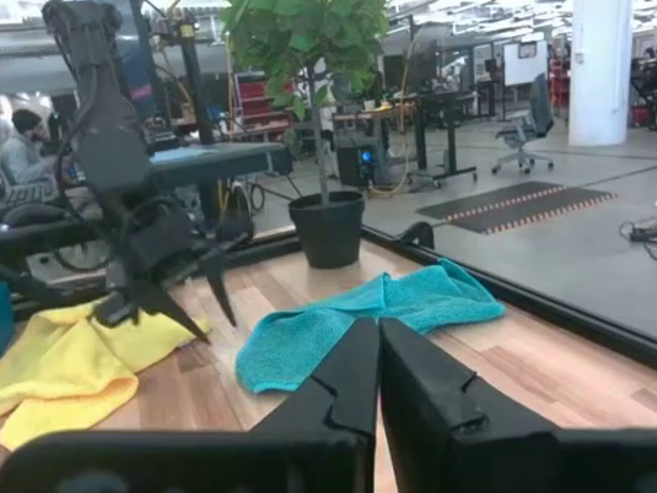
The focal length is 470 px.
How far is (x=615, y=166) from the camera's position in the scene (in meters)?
4.71

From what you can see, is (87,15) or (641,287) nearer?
(87,15)

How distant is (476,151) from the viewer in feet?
17.58

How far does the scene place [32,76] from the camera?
416.0 centimetres

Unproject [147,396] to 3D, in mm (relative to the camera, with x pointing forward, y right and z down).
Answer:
(447, -173, 144)

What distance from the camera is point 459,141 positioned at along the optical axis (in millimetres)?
5440

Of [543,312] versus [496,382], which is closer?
[496,382]

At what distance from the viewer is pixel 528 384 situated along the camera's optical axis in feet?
1.29

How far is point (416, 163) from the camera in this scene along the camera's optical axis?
5.21 meters

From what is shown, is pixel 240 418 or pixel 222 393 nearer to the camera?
pixel 240 418

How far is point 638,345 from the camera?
40.6cm

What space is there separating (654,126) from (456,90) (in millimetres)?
3208

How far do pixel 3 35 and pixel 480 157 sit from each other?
4.74 metres

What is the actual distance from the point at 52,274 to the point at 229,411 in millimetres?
700

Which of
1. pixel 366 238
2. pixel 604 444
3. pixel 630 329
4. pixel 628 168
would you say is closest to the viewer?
pixel 604 444

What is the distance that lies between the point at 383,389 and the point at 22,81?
5.10 meters

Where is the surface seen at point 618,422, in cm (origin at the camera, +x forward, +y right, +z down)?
(33.7, 21.2, 12.8)

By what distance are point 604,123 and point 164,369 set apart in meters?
5.75

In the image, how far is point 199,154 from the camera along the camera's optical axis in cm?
118.8

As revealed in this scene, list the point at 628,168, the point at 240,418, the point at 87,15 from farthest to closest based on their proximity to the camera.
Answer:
the point at 628,168
the point at 87,15
the point at 240,418

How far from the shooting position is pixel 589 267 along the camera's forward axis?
263.9cm

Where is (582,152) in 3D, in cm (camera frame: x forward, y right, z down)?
(532.6, 288.7, -106.3)

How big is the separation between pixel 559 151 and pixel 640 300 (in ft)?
12.35
